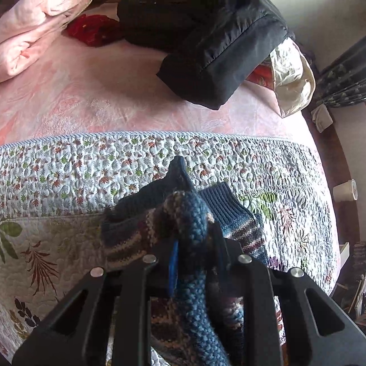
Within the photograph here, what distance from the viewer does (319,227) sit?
450 mm

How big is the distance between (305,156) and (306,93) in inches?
9.22

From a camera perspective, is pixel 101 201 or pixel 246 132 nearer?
pixel 101 201

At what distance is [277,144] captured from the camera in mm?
467

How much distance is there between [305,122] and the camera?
0.611 metres

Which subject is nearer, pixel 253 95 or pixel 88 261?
pixel 88 261

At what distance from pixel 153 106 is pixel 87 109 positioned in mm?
156

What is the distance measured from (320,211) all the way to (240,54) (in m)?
0.564

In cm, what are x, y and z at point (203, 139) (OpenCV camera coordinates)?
(4.6, -9.9, 38.2)

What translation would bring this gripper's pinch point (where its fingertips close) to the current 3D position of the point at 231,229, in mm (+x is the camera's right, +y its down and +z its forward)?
(84, 56, 194)

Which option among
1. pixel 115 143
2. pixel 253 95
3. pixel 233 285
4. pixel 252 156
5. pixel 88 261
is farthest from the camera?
pixel 253 95

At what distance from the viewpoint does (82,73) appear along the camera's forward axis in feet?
1.076

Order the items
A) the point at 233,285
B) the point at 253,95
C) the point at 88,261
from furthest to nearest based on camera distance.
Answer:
the point at 253,95, the point at 88,261, the point at 233,285

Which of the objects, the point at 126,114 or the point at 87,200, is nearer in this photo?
the point at 87,200

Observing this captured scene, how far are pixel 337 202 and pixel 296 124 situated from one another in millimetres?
1725

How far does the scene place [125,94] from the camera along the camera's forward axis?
35.2 centimetres

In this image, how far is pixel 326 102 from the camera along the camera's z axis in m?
1.474

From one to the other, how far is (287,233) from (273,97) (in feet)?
1.661

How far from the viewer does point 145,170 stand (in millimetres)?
325

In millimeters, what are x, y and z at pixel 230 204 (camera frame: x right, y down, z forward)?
(97, 45, 347)

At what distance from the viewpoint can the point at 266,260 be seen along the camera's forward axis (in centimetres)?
33.7

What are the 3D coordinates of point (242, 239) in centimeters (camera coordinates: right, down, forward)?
(12.0, 11.5, 32.5)

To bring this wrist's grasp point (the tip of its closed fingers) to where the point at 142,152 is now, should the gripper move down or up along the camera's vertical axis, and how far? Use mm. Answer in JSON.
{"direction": "up", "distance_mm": 98}

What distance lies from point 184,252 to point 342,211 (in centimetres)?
250.9

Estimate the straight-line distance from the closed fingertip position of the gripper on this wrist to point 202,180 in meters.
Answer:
0.230

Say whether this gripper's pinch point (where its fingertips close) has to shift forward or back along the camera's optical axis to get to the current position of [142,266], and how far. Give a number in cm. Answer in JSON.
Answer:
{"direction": "back", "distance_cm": 5.8}

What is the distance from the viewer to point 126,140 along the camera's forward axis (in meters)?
0.328
